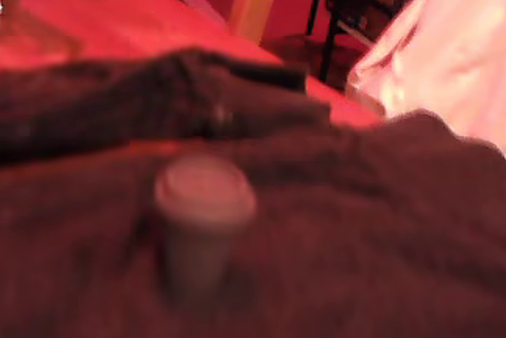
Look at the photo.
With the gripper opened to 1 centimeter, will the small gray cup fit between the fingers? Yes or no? No
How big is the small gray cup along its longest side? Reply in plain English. It's 5.0 centimeters long.
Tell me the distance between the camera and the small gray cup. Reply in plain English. It's about 24.0 centimeters away.
